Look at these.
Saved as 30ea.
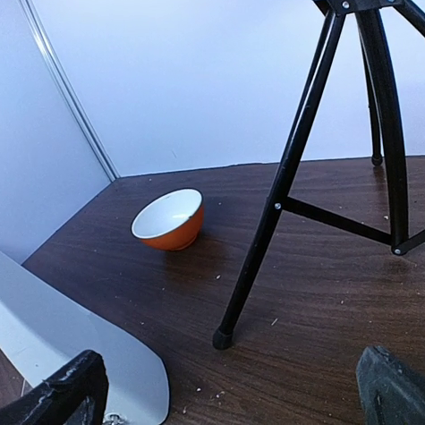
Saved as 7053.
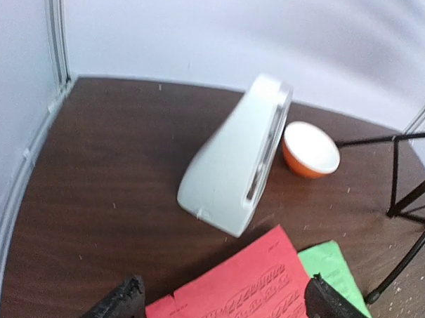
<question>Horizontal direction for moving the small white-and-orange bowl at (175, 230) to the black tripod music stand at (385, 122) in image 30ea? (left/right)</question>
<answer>Right.</answer>
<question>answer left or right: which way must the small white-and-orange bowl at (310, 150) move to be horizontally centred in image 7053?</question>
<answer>Left.</answer>
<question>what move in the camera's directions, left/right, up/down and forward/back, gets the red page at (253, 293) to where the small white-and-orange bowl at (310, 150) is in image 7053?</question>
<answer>Right by 134 millimetres, up by 193 millimetres, forward by 179 millimetres.</answer>
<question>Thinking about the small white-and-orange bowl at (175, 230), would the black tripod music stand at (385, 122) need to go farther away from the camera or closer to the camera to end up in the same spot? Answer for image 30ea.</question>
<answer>Farther.</answer>
